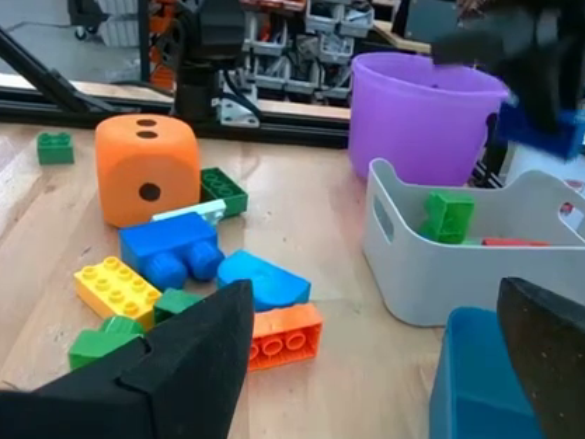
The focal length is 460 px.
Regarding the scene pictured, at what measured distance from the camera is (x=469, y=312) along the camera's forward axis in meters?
0.259

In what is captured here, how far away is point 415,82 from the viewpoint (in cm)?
56.0

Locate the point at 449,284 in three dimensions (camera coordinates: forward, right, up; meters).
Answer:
(0.310, 0.111, -0.045)

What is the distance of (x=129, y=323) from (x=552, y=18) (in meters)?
0.324

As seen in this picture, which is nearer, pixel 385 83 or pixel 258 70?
pixel 385 83

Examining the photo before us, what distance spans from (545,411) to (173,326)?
0.071 metres

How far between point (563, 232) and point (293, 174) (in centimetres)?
29.3

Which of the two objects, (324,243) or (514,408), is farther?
(324,243)

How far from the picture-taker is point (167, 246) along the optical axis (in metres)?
0.342

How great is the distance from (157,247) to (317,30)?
76.49 inches

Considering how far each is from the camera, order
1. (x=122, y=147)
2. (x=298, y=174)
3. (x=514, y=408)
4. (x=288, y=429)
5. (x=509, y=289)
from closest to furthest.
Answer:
(x=509, y=289)
(x=288, y=429)
(x=514, y=408)
(x=122, y=147)
(x=298, y=174)

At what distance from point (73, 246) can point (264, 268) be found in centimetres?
16.4

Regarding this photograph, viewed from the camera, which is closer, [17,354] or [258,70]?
[17,354]

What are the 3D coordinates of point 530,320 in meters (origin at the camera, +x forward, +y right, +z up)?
(0.086, 0.047, -0.020)

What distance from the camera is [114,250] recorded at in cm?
38.2

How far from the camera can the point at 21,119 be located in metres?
0.565

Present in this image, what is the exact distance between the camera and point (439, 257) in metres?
0.295

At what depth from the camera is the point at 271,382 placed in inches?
11.21

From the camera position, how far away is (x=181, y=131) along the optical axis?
0.399 m

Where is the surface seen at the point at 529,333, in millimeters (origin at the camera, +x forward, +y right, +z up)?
(87, 47, -23)

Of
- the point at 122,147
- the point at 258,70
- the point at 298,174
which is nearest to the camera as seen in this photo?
the point at 122,147

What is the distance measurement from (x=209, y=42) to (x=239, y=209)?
8.40 inches

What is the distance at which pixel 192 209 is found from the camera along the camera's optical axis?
1.272ft
